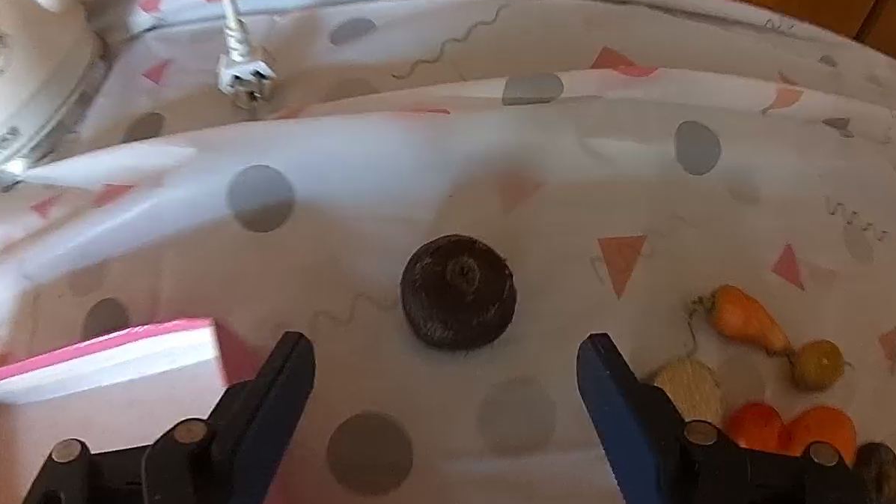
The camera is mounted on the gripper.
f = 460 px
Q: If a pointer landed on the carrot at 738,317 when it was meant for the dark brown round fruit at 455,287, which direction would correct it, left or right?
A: left
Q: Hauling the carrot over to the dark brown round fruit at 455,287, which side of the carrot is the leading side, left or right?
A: left
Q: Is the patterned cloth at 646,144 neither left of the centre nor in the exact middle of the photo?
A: yes
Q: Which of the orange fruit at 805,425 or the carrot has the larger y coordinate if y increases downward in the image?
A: the orange fruit
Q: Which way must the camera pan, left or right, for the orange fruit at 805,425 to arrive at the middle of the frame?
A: right
